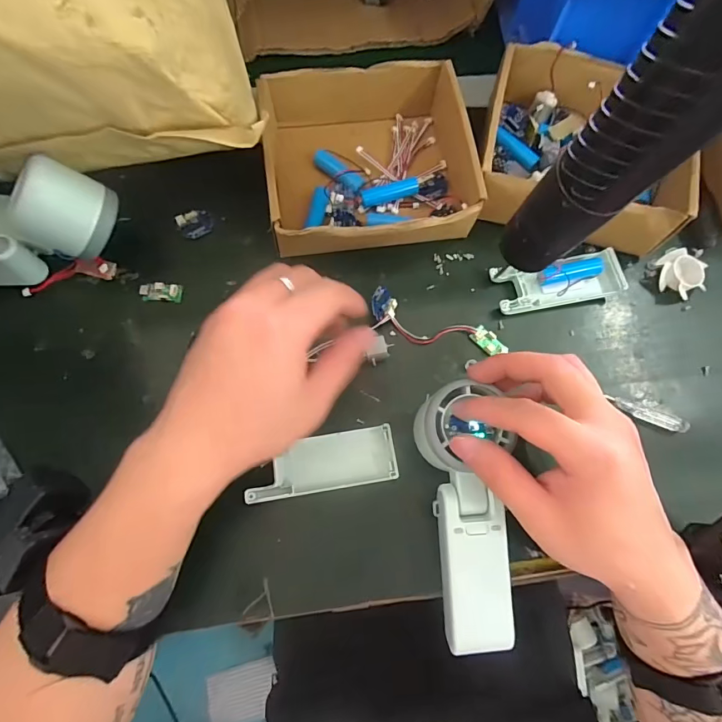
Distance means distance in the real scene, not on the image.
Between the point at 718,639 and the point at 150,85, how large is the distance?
1.486ft

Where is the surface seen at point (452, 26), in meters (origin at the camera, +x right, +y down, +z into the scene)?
(0.096, -0.348, 0.437)

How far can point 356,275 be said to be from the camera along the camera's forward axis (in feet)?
1.112

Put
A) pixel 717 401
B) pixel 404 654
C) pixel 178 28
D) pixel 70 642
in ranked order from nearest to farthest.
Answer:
pixel 70 642 → pixel 178 28 → pixel 404 654 → pixel 717 401

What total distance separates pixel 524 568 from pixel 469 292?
213 mm

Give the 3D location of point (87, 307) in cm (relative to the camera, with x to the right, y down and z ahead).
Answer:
(-21.9, -4.2, 33.4)

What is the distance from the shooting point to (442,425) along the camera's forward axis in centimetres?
25.9

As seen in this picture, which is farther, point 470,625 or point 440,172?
point 440,172

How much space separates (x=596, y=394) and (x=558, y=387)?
19 mm

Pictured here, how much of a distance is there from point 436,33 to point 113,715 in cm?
61.6

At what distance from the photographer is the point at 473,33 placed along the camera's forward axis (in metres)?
0.436

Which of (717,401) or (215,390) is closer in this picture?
(215,390)

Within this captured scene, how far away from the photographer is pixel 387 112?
0.379 meters

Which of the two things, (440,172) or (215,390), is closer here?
(215,390)

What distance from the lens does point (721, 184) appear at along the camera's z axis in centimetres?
36.6

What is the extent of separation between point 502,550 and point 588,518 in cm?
7.2

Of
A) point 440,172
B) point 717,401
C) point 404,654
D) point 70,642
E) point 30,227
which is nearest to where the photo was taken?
point 70,642

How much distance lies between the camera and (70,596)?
0.660 ft

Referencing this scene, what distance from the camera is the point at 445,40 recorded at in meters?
0.442

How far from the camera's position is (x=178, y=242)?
35.0cm

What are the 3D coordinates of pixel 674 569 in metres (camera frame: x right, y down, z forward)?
(0.168, 0.112, 0.217)

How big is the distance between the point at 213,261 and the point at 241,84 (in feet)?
0.432

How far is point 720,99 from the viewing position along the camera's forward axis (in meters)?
0.124
